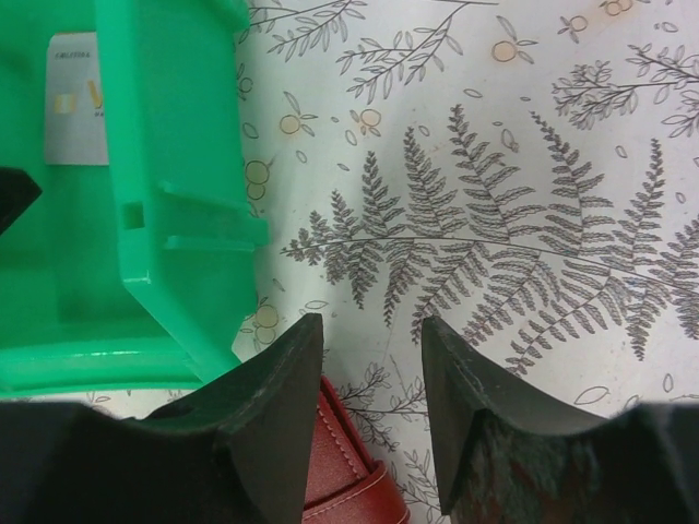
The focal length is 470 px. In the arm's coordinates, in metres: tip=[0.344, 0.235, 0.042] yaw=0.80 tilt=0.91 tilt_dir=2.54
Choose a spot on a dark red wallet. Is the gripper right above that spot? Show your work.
Dark red wallet: at (351, 493)
Where the gripper would land: (391, 316)
Offset right in the picture ~ -0.011 m
Offset up in the picture ~ -0.061 m
Picture right, in the arm's axes = (cos(yaw), sin(yaw)) = (cos(0.80), sin(0.80)) = (0.697, 0.717)
Picture up, in the arm's axes = (-sin(yaw), cos(yaw)) = (-0.717, 0.697)
Move = offset right * picture right + offset up * picture up = -0.011 * (0.697, 0.717) + (-0.061) * (-0.717, 0.697) = (0.036, -0.050) m
Goal = tip + move = (0.344, 0.235) + (0.036, -0.050) = (0.380, 0.185) m
Length of the move = sqrt(0.036**2 + (-0.050)**2) = 0.062 m
Lined up (within 0.02 m)? 0.062 >= 0.02, so no
